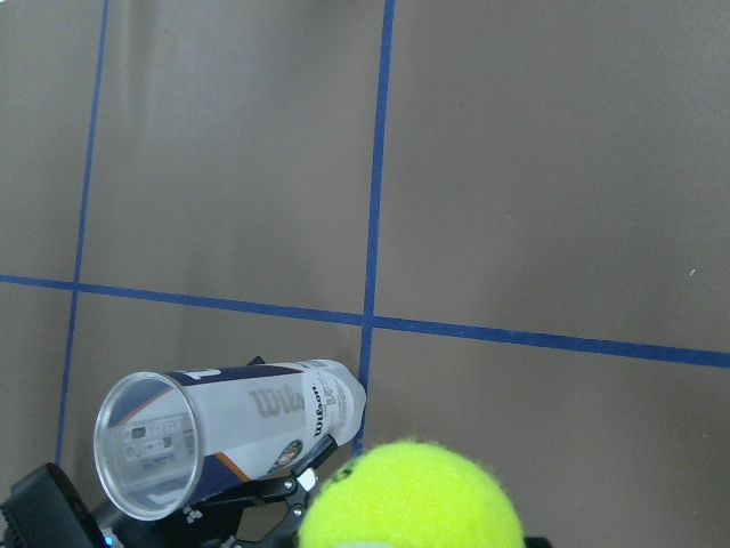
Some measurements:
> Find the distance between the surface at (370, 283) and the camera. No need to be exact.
0.46 meters
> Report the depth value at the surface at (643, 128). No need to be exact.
0.37 meters
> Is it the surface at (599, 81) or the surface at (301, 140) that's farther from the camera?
the surface at (301, 140)
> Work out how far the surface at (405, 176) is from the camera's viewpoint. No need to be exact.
0.46 meters
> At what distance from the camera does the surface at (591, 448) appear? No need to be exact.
0.37 meters
